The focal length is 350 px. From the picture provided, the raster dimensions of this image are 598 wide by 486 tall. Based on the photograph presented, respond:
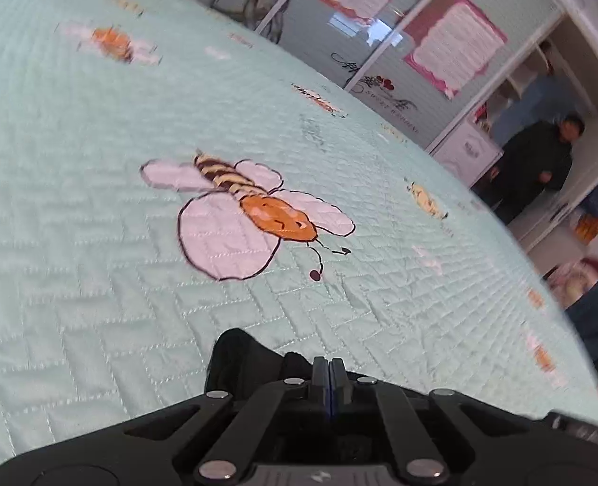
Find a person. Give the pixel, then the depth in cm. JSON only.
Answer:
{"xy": [534, 169], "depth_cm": 200.5}

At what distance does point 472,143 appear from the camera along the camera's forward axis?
215.5 centimetres

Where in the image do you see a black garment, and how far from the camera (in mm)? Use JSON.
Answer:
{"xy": [240, 358], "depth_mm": 128}

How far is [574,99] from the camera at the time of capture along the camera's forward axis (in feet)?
7.802

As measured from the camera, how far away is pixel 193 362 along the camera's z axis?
0.133m

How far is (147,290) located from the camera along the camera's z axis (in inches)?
5.71

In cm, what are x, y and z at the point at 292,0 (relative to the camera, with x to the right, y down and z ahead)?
(-6.5, -152.9, 183.7)

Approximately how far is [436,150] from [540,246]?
1.191 metres

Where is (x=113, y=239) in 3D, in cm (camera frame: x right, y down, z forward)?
(-8.9, -0.4, 15.3)

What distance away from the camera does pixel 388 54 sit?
6.395ft

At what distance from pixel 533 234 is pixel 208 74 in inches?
107.69

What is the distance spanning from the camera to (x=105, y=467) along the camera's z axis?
53 mm

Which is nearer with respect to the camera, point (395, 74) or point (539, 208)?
point (395, 74)

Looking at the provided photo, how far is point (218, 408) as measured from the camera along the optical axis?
3.20 inches

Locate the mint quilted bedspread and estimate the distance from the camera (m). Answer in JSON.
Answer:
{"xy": [90, 198], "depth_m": 0.160}

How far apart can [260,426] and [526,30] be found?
263.2 centimetres

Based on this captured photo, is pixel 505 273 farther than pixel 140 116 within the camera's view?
Yes

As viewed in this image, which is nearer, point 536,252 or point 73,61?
point 73,61

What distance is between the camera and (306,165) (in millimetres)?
377

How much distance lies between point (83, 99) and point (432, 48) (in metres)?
2.235
